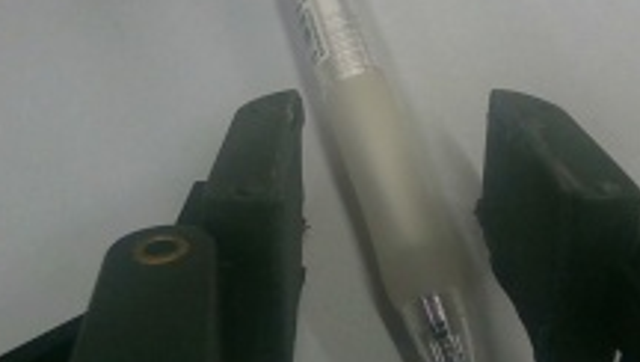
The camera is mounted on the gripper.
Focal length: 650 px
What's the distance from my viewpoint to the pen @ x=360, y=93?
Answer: 10.8cm
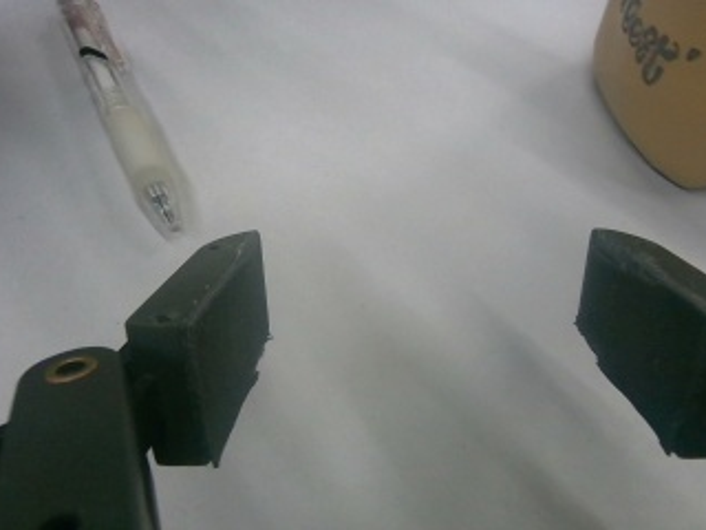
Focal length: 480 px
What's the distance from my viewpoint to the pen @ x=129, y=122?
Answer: 16.5cm
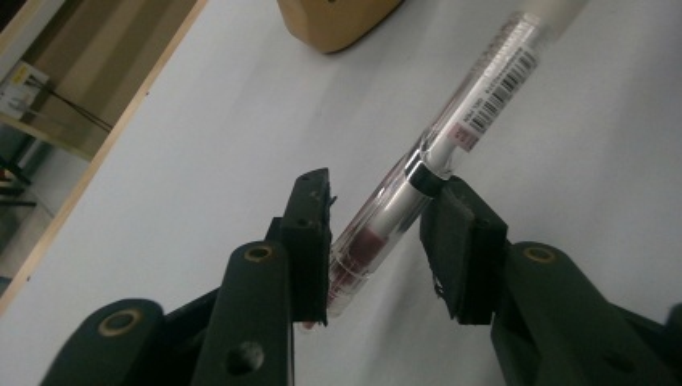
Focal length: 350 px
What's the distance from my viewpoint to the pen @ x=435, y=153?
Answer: 7.7cm
